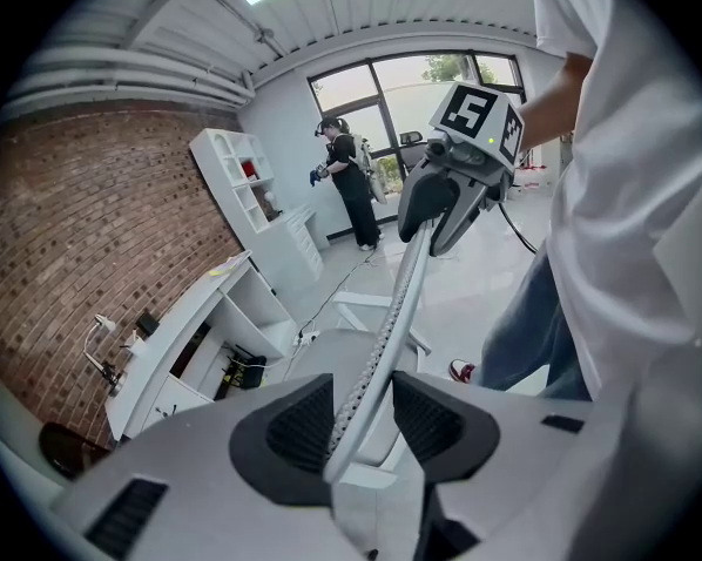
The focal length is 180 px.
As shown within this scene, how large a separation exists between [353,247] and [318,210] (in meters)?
0.783

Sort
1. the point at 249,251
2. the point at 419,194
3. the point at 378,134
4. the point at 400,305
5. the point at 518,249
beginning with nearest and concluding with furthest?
the point at 400,305 → the point at 419,194 → the point at 249,251 → the point at 518,249 → the point at 378,134

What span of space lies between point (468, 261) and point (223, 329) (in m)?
2.104

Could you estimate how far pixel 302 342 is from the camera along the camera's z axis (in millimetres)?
1321

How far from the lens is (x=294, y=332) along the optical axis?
1484 mm

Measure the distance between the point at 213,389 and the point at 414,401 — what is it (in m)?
1.639

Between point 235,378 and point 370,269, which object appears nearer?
point 235,378

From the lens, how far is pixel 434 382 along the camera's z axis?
8.5 centimetres

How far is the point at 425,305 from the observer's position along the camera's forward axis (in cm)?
120.6

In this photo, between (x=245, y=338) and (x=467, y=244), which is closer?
(x=245, y=338)

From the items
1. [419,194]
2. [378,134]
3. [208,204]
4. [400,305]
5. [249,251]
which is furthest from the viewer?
[378,134]

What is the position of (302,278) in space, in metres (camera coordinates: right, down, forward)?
(-0.561, -0.020, 2.004)

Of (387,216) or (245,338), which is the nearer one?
(245,338)

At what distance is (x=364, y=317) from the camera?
4.376ft

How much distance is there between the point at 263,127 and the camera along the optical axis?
6.438 ft

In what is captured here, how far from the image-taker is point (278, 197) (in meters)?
2.409

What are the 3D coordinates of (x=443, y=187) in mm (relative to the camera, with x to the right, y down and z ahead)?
(127, -131, 212)

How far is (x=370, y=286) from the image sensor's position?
5.375 ft

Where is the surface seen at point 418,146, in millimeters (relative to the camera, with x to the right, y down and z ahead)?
(901, -1843, 1974)

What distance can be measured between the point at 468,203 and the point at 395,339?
164 mm

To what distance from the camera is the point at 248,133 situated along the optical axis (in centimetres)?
198.6

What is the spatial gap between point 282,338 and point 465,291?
1.461m

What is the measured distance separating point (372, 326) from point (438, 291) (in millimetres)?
574
